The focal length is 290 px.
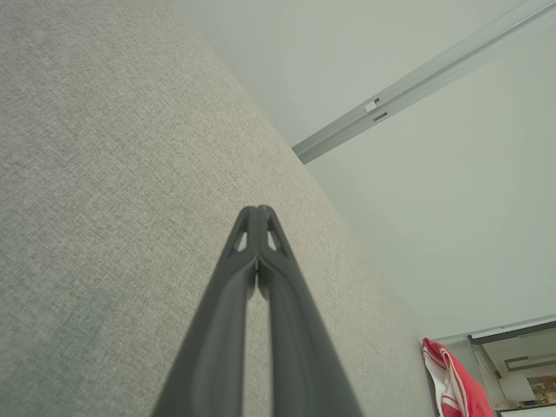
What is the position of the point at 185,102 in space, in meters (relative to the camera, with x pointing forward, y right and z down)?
(0.243, -0.083, -0.095)

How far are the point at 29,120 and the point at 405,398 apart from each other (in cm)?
47.6

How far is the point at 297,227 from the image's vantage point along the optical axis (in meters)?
0.316

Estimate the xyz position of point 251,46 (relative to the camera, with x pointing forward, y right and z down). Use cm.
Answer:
(60.8, -5.8, -36.0)

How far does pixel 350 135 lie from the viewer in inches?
28.51

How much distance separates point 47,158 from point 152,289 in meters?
0.088

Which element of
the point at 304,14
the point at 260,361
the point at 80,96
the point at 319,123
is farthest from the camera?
the point at 319,123

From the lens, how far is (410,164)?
0.751 meters

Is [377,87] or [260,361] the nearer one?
[260,361]

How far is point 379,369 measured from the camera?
0.343m

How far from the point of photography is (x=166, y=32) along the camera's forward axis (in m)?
0.268

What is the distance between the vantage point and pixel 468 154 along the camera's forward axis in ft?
2.328

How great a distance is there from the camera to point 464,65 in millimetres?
580

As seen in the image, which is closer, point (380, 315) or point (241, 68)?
point (380, 315)

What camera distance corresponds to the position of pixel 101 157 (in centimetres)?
15.3

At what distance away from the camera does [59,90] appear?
0.147 m

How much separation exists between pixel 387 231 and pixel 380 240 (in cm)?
4.4

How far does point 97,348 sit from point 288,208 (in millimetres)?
230

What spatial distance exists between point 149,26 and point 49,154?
7.40 inches

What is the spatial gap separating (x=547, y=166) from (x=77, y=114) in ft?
3.041

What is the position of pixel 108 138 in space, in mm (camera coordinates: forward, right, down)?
(162, -104, -43)

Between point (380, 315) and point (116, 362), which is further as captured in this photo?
point (380, 315)

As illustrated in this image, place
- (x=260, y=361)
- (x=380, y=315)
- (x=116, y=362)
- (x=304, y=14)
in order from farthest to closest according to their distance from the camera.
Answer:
(x=304, y=14)
(x=380, y=315)
(x=260, y=361)
(x=116, y=362)
